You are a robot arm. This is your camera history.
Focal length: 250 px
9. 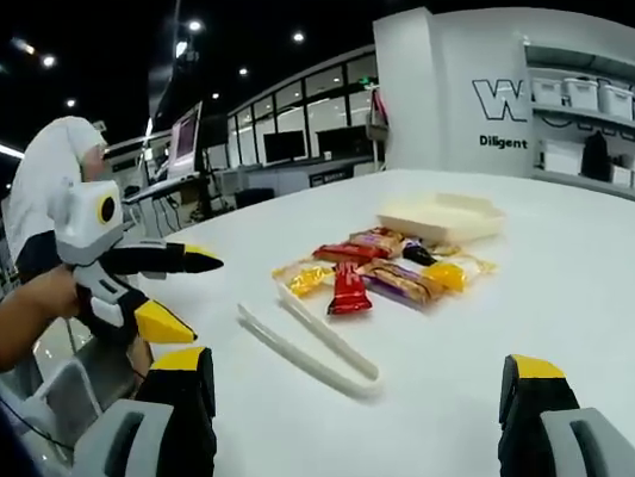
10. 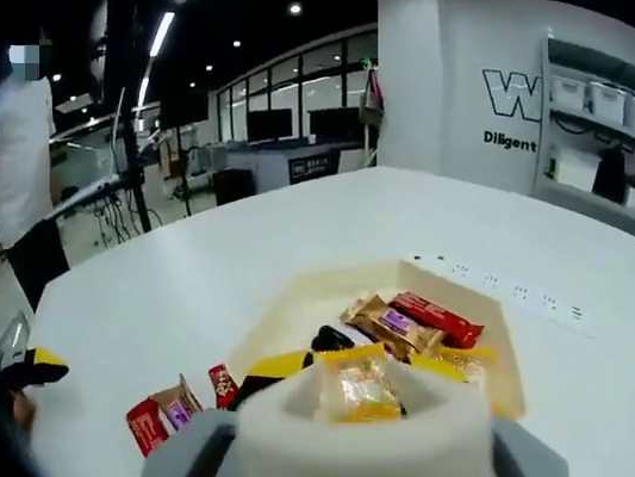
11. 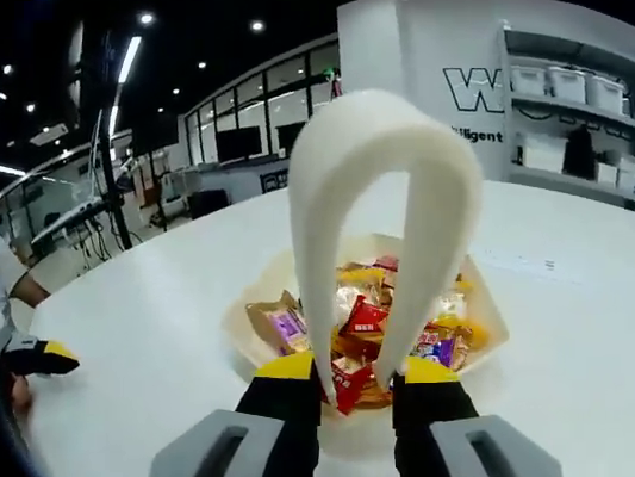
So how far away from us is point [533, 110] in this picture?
55.1 inches
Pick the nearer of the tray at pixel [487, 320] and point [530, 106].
the tray at pixel [487, 320]
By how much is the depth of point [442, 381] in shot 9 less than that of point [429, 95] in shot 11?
74.5 inches
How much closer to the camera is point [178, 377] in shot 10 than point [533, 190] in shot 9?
15.9 inches
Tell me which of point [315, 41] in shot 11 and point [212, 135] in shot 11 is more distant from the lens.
point [212, 135] in shot 11
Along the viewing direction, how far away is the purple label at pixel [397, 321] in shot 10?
7.3 inches
